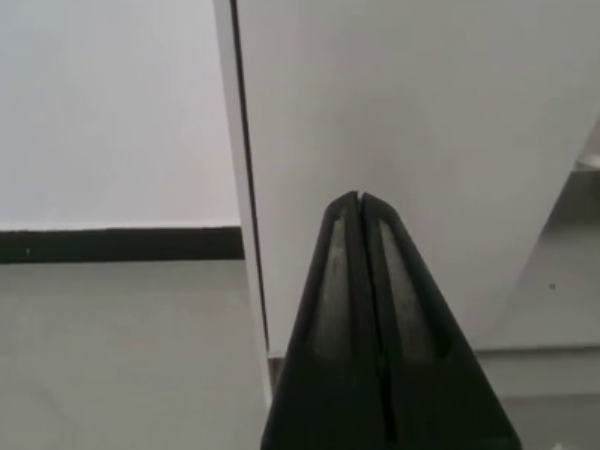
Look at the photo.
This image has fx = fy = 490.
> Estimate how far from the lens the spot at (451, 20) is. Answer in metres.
0.24 metres.
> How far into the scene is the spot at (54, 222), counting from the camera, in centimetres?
68 centimetres.
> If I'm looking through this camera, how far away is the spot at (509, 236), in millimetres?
366 millimetres.
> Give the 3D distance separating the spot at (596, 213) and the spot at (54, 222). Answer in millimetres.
719 millimetres.
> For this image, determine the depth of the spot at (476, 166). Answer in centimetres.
31 centimetres.
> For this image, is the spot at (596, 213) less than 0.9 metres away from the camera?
Yes.
